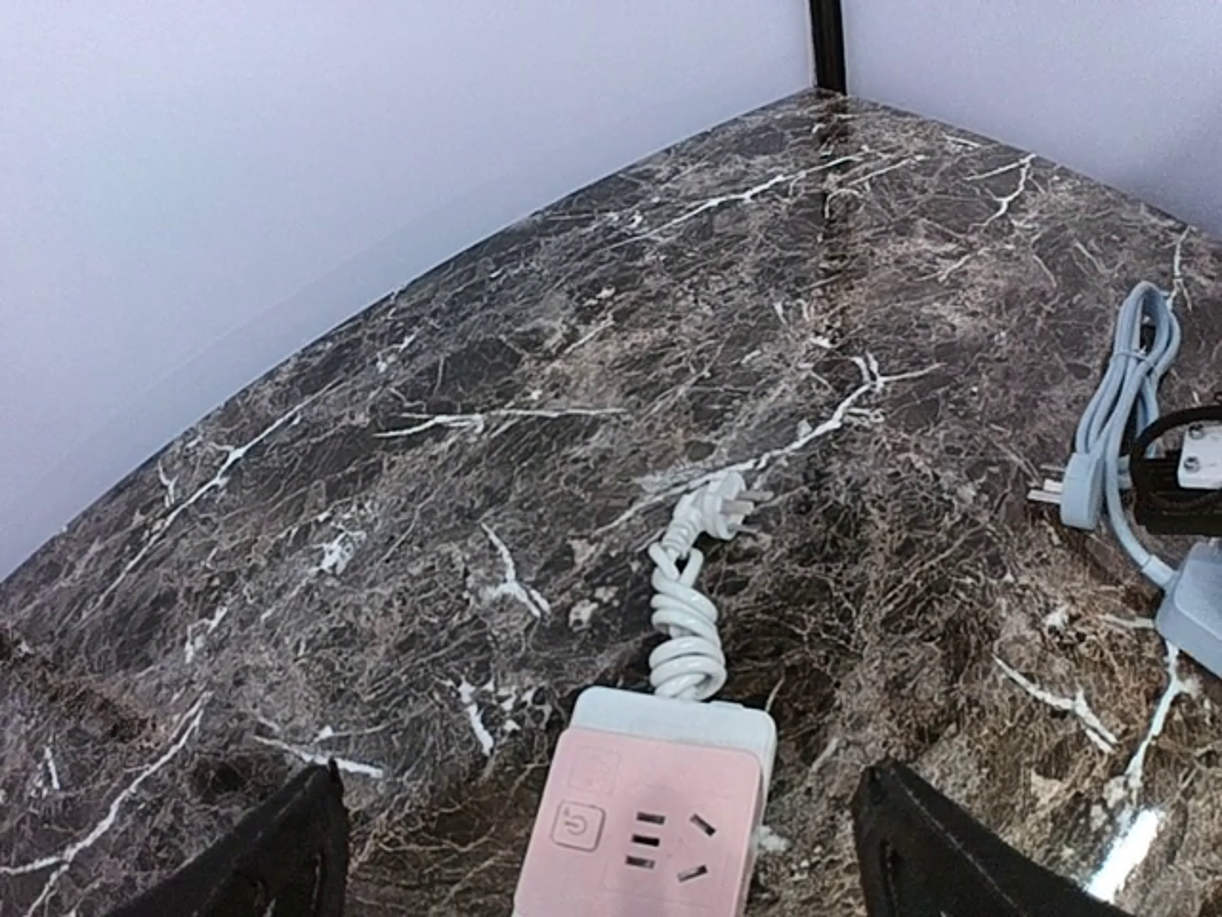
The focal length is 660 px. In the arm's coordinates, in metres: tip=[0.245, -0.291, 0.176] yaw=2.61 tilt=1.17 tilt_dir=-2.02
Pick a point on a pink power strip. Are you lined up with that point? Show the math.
Pink power strip: at (646, 822)
Where the gripper would land if it went straight down: (666, 864)
Error right in the image ≈ -0.005 m
Error up in the image ≈ 0.012 m
Image right, in the arm's axes = (cos(yaw), sin(yaw)) = (cos(2.61), sin(2.61)) = (-0.862, 0.507)
Image up, in the arm's axes = (-sin(yaw), cos(yaw)) = (-0.507, -0.862)
Move = error right · image right + error up · image up = -0.005 · (-0.862, 0.507) + 0.012 · (-0.507, -0.862) = (-0.002, -0.013) m
Target = tip + move = (0.245, -0.291) + (-0.002, -0.013) = (0.243, -0.304) m
Length of the move = √((-0.002)² + (-0.013)²) = 0.013 m
Lined up (within 0.02 m)? 0.013 < 0.02, so yes
